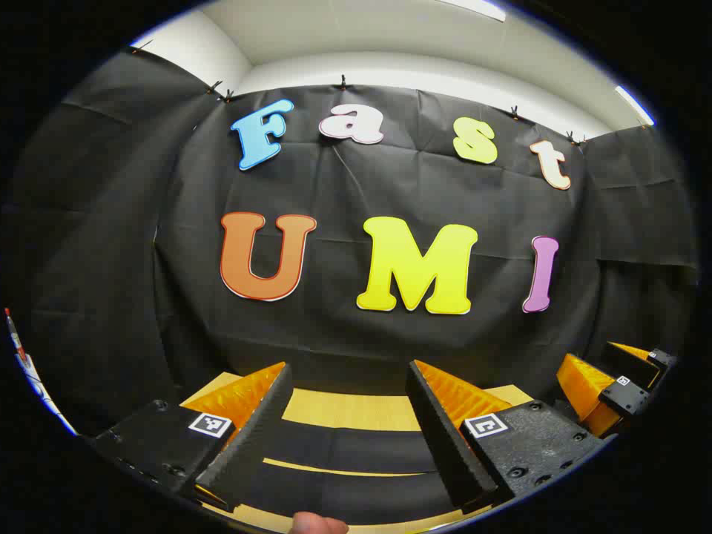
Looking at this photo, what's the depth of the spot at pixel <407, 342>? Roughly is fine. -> 28 inches
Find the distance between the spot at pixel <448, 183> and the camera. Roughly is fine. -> 30 inches
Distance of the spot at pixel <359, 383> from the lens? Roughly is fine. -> 28 inches
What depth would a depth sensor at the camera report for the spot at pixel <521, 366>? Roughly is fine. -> 28 inches
